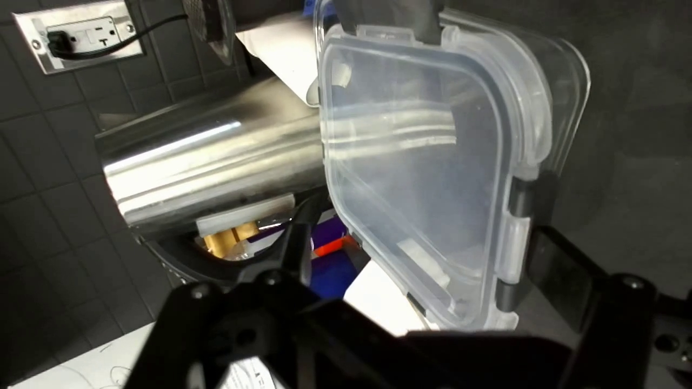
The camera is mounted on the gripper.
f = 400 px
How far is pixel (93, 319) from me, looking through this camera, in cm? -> About 64.2 cm from the camera.
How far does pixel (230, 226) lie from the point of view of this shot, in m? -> 0.426 m or so.
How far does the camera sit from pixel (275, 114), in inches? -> 16.5 in.
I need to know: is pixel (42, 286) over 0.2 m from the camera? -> Yes.
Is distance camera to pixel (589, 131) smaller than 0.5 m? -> Yes.
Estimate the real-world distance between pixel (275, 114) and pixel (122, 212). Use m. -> approx 0.175 m
